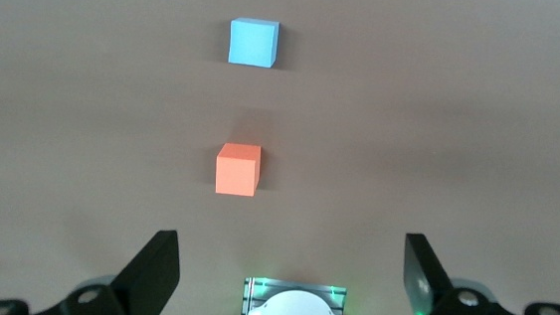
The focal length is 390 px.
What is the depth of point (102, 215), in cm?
68.6
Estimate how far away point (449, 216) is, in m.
0.689
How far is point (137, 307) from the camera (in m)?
0.117
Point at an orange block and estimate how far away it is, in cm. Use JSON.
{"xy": [237, 160], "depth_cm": 59.5}
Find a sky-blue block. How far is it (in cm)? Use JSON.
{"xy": [253, 36], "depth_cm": 54.1}
